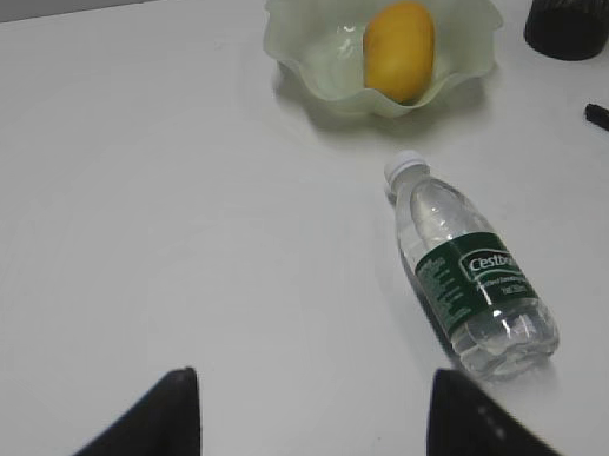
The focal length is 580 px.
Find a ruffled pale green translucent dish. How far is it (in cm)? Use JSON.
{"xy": [313, 32], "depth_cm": 56.8}
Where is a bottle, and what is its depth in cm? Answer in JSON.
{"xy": [491, 315], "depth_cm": 33.7}
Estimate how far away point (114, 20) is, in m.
0.618
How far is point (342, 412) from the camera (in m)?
0.353
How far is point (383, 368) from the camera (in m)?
0.370
